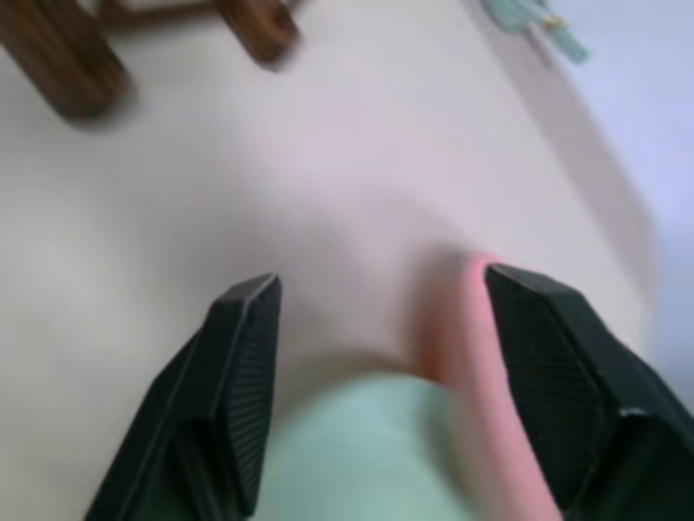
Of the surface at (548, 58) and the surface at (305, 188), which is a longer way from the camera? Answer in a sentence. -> Given the surface at (548, 58) and the surface at (305, 188), the farther one from the lens is the surface at (548, 58).
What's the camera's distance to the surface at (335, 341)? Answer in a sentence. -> In camera coordinates, the surface at (335, 341) has a depth of 19.3 cm.
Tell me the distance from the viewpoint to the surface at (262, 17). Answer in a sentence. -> The camera sees the surface at (262, 17) at a depth of 21.2 cm.
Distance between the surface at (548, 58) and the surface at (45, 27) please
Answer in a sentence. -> The actual distance between the surface at (548, 58) and the surface at (45, 27) is close to 55.2 cm.
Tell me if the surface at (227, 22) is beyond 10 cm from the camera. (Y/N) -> Y
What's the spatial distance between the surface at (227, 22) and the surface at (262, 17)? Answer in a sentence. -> The straight-line distance between the surface at (227, 22) and the surface at (262, 17) is 2.1 cm.
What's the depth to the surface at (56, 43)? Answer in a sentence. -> Judging by eye, the surface at (56, 43) is 14.4 cm from the camera.
